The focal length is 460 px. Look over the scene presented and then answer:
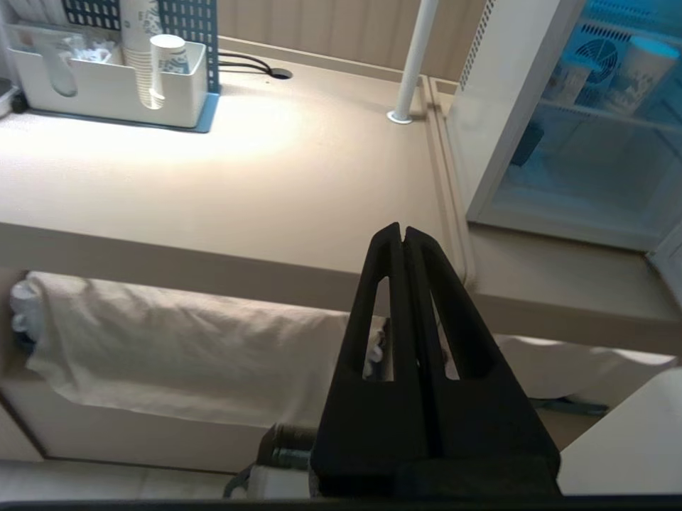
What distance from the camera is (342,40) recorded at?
3.653ft

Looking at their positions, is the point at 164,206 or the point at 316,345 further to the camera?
the point at 316,345

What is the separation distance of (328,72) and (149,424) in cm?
91.8

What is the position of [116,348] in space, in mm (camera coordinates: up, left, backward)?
(-196, 470, -986)

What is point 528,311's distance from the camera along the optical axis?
694 mm

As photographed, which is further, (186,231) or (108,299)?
(108,299)

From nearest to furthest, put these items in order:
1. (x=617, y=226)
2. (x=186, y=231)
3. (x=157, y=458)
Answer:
(x=186, y=231), (x=617, y=226), (x=157, y=458)

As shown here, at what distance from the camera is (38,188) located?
0.681 metres

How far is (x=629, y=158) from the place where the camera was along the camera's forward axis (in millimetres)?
861

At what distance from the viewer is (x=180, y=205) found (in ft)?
2.305

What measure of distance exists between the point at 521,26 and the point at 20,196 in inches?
28.84

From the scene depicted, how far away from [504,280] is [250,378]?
0.581 metres

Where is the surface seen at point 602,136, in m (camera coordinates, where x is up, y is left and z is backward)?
(0.229, -0.504, -0.867)

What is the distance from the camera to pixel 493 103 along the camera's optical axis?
69.1 centimetres

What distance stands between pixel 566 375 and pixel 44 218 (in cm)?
102.7

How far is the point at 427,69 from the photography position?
1144mm

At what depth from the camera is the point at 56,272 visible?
2.233 feet

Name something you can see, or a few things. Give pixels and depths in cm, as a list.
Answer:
- cup [567,79]: 67.3 cm
- fridge [497,128]: 66.2 cm
